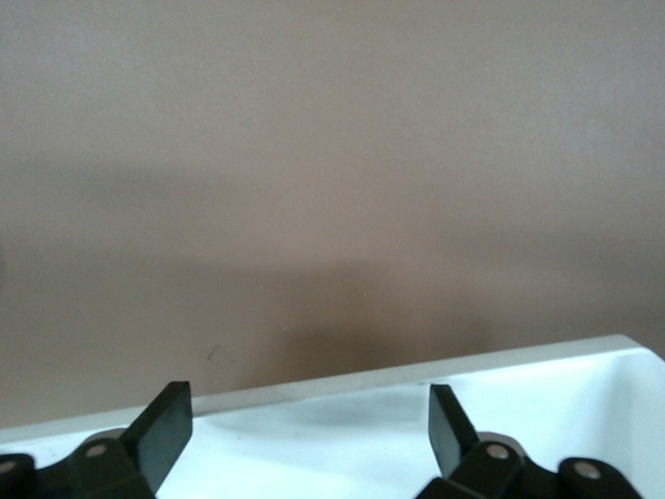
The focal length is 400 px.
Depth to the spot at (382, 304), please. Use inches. About 14.5 in
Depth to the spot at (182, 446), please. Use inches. About 5.6 in
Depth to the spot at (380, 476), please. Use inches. About 7.7 in
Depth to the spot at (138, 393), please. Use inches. About 15.9 in
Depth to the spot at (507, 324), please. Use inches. About 14.5 in
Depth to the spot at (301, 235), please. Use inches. About 13.9 in
